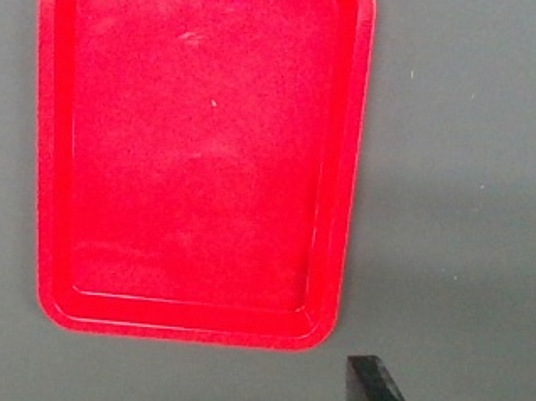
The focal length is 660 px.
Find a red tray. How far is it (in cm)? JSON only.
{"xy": [203, 88], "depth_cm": 55.6}
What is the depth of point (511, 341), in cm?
59.5
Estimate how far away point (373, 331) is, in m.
0.601
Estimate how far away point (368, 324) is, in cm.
60.0
